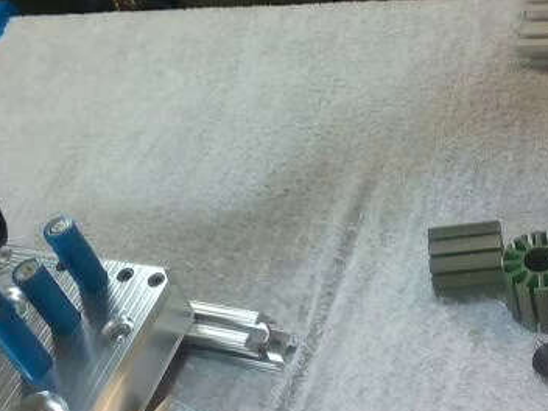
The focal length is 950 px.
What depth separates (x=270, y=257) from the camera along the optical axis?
61.2 cm

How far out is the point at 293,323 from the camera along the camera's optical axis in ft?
1.867

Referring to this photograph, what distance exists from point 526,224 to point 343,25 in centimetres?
26.8

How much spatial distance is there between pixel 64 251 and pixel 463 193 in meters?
0.248

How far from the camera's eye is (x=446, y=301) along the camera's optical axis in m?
0.546

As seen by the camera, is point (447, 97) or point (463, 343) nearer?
point (463, 343)

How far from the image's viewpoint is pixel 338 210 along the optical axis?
2.042ft

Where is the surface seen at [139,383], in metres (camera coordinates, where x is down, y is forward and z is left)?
(0.098, 0.525, 0.074)

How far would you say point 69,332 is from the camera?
539mm

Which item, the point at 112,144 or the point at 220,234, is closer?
the point at 220,234

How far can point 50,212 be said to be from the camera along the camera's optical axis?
2.334 feet

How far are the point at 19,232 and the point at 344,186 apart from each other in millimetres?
247

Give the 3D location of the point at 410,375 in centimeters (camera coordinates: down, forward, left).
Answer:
(9.4, 52.0, -7.5)

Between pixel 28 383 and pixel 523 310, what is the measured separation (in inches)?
10.65

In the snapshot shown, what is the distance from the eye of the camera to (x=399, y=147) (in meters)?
0.647

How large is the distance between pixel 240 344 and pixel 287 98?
0.789 feet

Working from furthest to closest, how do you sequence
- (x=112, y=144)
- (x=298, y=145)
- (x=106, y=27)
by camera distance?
(x=106, y=27) → (x=112, y=144) → (x=298, y=145)

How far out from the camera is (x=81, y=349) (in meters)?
0.527

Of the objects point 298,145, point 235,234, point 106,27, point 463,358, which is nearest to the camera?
point 463,358

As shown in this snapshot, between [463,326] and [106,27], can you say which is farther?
[106,27]

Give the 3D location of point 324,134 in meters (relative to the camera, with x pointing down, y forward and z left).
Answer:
(-0.051, 0.679, -0.036)

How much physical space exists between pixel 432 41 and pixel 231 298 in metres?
0.260

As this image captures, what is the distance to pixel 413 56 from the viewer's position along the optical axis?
2.323 ft
